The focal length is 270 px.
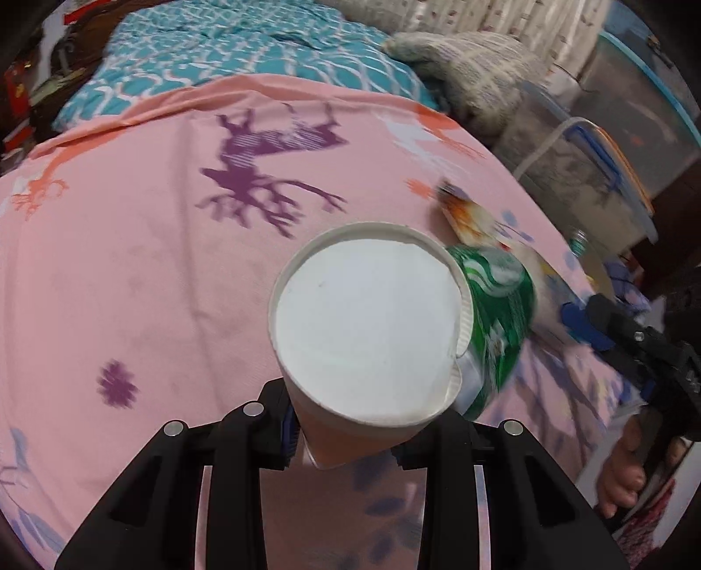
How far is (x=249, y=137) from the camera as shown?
9.09 inches

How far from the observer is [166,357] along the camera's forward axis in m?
0.12

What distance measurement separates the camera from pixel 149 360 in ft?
0.36

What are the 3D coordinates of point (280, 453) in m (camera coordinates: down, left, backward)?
(0.044, 0.018, -0.064)

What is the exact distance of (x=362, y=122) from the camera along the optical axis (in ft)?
1.03

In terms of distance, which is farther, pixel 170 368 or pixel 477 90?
pixel 477 90

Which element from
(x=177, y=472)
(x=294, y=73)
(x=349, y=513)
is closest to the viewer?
(x=177, y=472)

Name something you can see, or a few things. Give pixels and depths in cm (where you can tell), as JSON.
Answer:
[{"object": "teal patterned blanket", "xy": [219, 57]}, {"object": "paper cup", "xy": [366, 325], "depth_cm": 5.7}, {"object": "grey pillow", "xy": [478, 75]}, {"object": "pink printed sheet", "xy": [132, 263], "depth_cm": 13.2}, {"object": "crushed green can", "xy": [500, 325], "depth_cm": 12.7}]

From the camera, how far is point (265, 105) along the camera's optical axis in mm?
266

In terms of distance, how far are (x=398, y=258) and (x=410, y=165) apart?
26.3 centimetres

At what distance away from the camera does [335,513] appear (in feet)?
0.33

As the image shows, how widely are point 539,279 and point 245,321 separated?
0.715 ft

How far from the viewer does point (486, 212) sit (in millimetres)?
231

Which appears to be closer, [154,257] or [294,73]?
[154,257]

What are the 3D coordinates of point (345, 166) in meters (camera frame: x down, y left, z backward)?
(-0.123, -0.001, -0.238)

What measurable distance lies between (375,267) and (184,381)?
11.3 centimetres

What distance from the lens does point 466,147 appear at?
392 millimetres

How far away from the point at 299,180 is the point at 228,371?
0.16 m
